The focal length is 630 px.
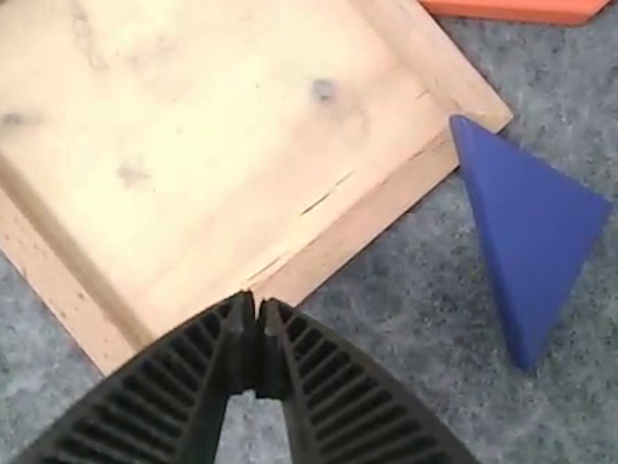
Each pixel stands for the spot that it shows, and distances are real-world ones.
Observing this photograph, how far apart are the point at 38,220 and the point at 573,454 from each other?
0.154 metres

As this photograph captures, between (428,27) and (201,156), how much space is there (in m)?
0.071

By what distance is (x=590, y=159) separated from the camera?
179 millimetres

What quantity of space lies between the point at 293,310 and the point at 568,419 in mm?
92

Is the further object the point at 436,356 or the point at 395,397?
the point at 436,356

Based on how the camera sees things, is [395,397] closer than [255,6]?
Yes

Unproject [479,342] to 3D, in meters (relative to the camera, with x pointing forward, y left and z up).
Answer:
(0.174, -0.046, -0.030)

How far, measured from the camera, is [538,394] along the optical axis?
0.174m

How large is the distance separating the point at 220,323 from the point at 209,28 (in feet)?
0.292

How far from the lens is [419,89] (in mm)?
175

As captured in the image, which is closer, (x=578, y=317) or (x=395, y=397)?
(x=395, y=397)

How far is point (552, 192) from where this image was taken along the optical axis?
0.167 meters

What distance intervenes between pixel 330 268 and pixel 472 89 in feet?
0.204

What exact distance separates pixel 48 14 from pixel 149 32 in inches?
1.10

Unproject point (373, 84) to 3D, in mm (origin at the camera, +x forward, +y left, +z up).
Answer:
(174, -18, 40)

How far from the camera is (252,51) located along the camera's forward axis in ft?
0.564

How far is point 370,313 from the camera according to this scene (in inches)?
6.79

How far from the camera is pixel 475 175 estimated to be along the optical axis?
0.166 meters

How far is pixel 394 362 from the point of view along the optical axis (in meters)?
0.172

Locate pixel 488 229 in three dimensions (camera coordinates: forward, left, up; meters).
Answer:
(0.166, -0.046, 0.001)

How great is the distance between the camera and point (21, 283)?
16.8 centimetres
